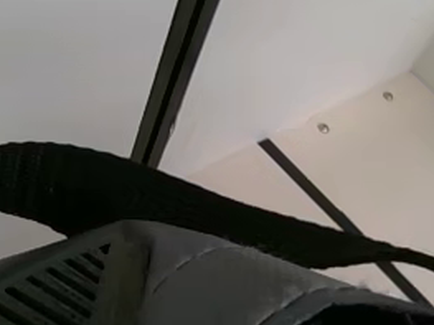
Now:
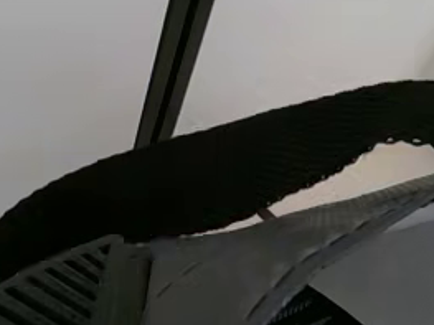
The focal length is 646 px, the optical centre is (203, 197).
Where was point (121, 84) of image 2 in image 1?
out of view
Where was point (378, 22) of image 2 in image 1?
out of view
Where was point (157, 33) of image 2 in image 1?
out of view
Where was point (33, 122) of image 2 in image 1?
[55, 33]
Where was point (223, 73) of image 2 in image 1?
out of view
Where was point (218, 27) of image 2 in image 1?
out of view
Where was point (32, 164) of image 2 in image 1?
[50, 82]
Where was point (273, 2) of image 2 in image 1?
out of view
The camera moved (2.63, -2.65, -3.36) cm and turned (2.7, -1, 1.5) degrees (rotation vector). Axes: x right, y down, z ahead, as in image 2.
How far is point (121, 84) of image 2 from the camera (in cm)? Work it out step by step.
Same point in image 1: out of view, so can't triangulate
Depth ≈ 43.3 cm
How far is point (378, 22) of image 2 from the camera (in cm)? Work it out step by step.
Same point in image 1: out of view, so can't triangulate
Depth ≈ 65.2 cm
